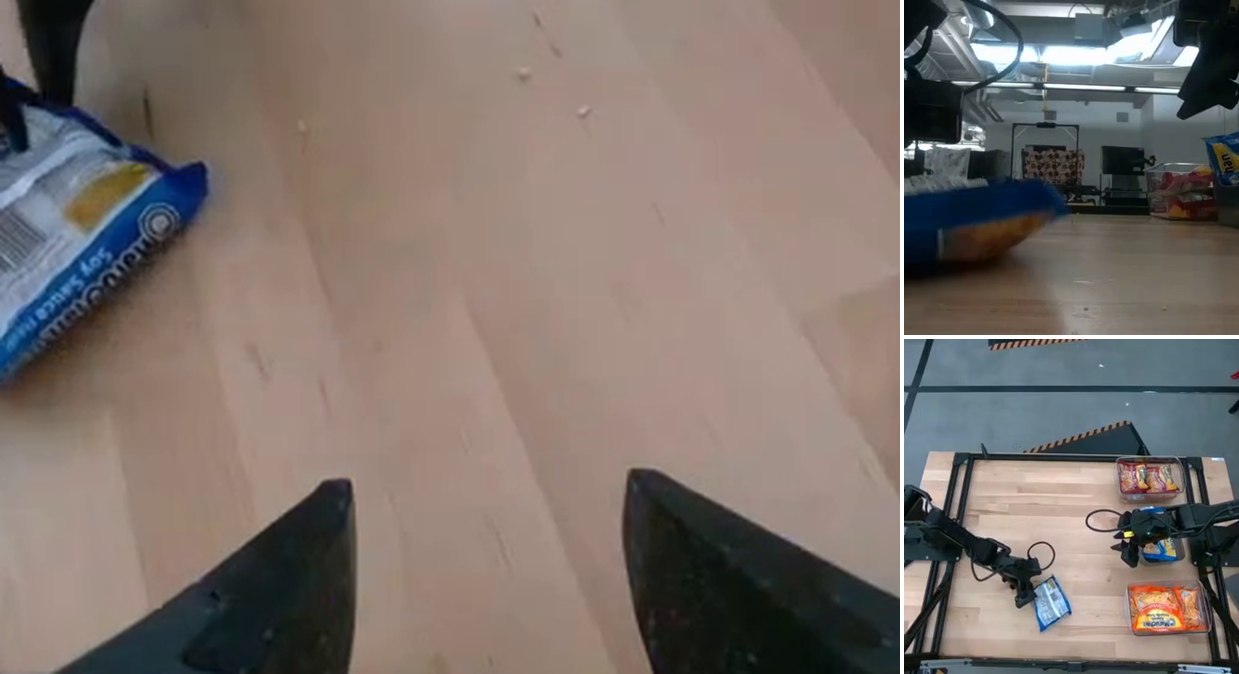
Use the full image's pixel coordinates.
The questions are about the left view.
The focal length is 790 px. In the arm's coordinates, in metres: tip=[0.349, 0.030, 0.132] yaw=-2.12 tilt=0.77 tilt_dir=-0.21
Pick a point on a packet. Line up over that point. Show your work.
Packet: at (3, 238)
Going straight down, the gripper lands at: (593, 610)
Gap right in the picture ~ -0.211 m
Gap up in the picture ~ 0.140 m
Picture right, in the arm's axes = (cos(yaw), sin(yaw)) = (cos(-2.12), sin(-2.12)) = (-0.522, -0.853)
Picture up, in the arm's axes = (-sin(yaw), cos(yaw)) = (0.853, -0.522)
Move = gap right * picture right + gap up * picture up = -0.211 * (-0.522, -0.853) + 0.140 * (0.853, -0.522) = (0.230, 0.107) m
Goal = tip + move = (0.349, 0.030) + (0.230, 0.107) = (0.579, 0.137) m
Distance to move = sqrt(0.230**2 + 0.107**2) = 0.254 m
Already lined up (within 0.02 m)? 0.254 >= 0.02, so no
